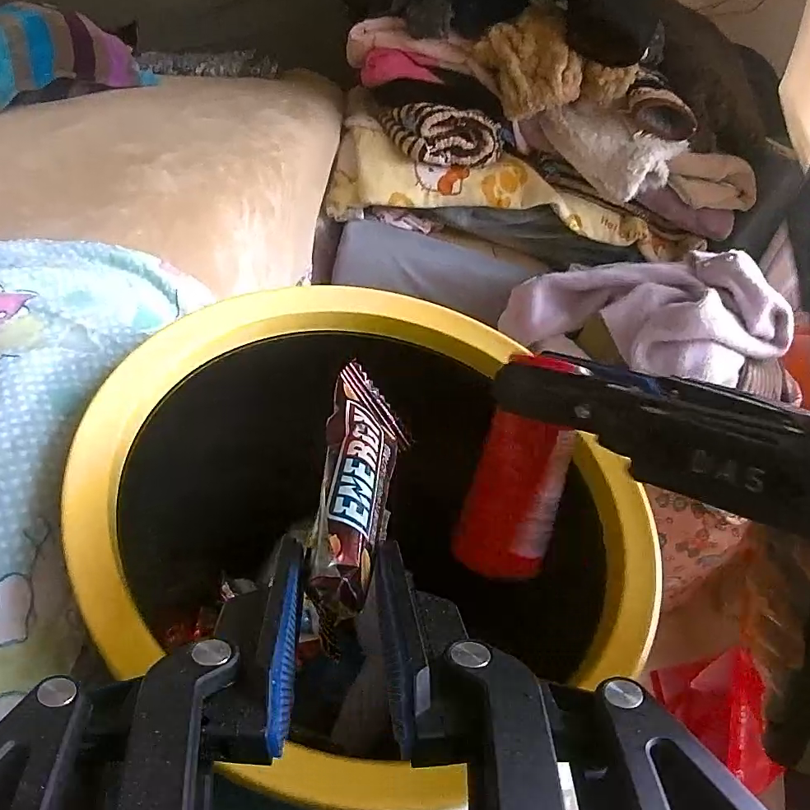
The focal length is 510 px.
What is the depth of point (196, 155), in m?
0.520
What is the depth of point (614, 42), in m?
0.532
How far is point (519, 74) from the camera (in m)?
0.641
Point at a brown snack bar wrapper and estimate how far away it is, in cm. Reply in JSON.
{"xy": [365, 435], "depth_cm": 14.0}
